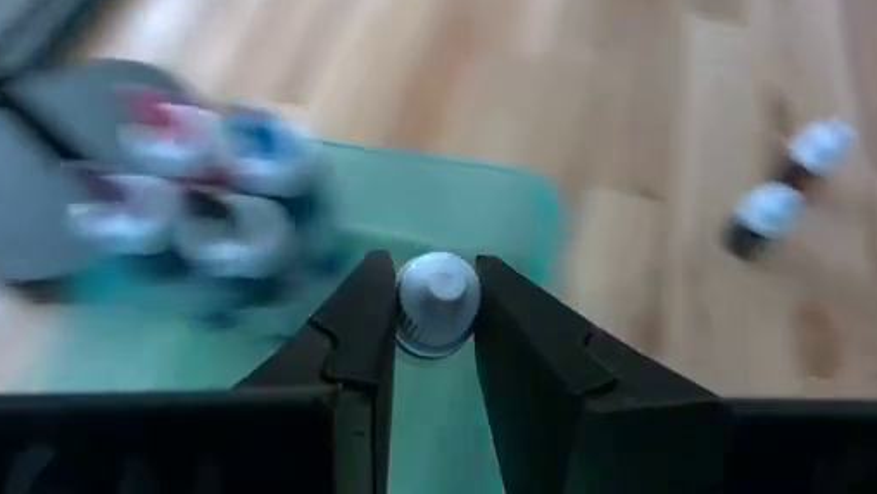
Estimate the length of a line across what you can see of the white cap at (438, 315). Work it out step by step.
Real span ≈ 1.9 cm
Edges: (437, 358), (440, 251)
Span in pixels = √((440 − 437)² + (358 − 251)²) = 107 px
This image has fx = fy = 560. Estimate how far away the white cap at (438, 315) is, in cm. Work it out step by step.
Depth = focal length × real span ÷ span in pixels = 560 × 1.9 ÷ 107 = 9.9 cm
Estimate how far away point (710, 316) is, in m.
0.258
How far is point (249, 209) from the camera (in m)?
0.224
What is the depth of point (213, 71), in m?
0.377
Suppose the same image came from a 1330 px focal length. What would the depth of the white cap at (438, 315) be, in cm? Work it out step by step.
Depth = focal length × real span ÷ span in pixels = 1330 × 1.9 ÷ 107 = 23.6 cm
